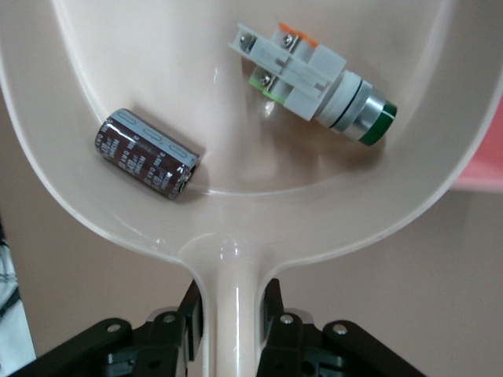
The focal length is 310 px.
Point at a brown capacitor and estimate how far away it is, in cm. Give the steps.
Pixel: (147, 153)
Edge pixels: (101, 124), (188, 180)
Size in pixels = sqrt((188 - 101)^2 + (180 - 124)^2) = 103 px
True size: about 6.2 cm
Depth = focal length * true size / size in pixels = 310 * 6.2 / 103 = 18.7 cm
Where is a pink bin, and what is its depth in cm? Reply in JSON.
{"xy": [483, 168], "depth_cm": 24.7}
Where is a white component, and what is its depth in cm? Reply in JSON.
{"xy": [313, 81], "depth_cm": 17.7}
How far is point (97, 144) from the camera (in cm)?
18.6
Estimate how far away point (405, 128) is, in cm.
18.1
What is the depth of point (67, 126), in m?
0.175
